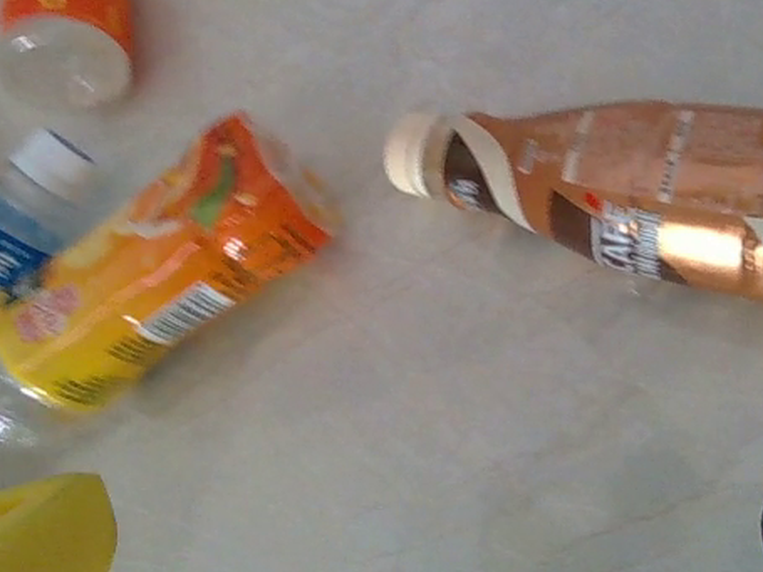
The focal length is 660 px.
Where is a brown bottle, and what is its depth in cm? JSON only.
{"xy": [671, 203], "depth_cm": 19.1}
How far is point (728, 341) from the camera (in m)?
0.225
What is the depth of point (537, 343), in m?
0.244
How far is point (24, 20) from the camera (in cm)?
29.7
